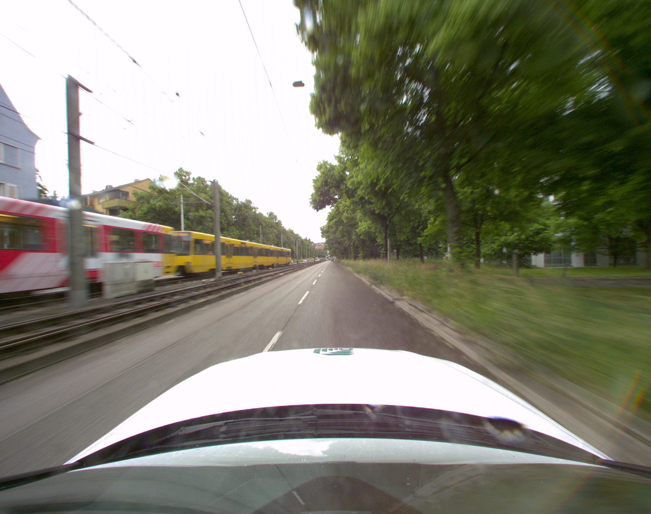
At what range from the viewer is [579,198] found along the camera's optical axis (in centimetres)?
1000

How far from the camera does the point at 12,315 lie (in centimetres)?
682

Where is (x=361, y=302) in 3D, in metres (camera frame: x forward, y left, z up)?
(8.29, -1.07, -1.56)

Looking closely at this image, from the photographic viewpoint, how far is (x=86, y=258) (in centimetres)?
808

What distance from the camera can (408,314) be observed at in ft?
21.0

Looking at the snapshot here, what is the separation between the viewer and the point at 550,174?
587 cm

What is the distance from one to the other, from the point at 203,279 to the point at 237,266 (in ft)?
20.6

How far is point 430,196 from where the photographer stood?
304 inches

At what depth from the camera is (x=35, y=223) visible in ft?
32.0

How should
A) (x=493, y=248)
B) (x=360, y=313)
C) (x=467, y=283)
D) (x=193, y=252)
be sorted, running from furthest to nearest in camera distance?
1. (x=493, y=248)
2. (x=193, y=252)
3. (x=360, y=313)
4. (x=467, y=283)

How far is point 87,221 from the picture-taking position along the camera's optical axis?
26.7ft

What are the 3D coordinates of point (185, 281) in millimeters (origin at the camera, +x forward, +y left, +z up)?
(16732, 9919, -1784)

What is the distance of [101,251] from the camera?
10.7 metres

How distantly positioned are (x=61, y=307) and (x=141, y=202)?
130 ft

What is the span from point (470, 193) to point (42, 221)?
22.1m

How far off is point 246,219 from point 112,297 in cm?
5372

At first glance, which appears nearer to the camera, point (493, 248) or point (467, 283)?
point (467, 283)

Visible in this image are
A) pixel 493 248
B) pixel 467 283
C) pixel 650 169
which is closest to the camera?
pixel 467 283

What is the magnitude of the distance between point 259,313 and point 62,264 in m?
8.59

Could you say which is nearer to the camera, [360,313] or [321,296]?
[360,313]

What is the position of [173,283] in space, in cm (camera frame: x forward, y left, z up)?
(1529, 983, -171)

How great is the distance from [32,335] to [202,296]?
5121mm

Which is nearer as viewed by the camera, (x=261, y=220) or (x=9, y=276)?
(x=9, y=276)
